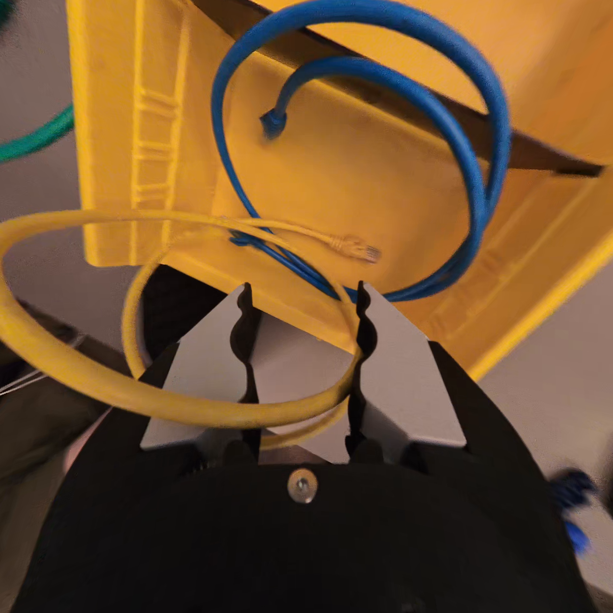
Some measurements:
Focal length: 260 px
> Depth estimate for the yellow bin located at column 109, row 132, please.
approx. 12.2 centimeters
> What depth does the camera see the spot at column 556, row 268 at?
approx. 10.3 centimeters
> Looking at this photo, what's the depth of the spot at column 218, row 2?
approx. 10.9 centimeters
> If I drew a straight line from the spot at column 503, row 155 to the yellow bin located at column 109, row 132, how long would it be?
approx. 17.4 centimeters
> What's the range from the camera to the spot at column 503, row 155?
approx. 10.2 centimeters
> Depth comparison between the spot at column 175, row 37 and the spot at column 329, row 277: which is farther?
the spot at column 329, row 277
> Depth reading at the spot at column 334, row 180?
approx. 19.1 centimeters
> Give an estimate of the distance between the spot at column 556, row 268 and the spot at column 218, row 2.
approx. 17.9 centimeters
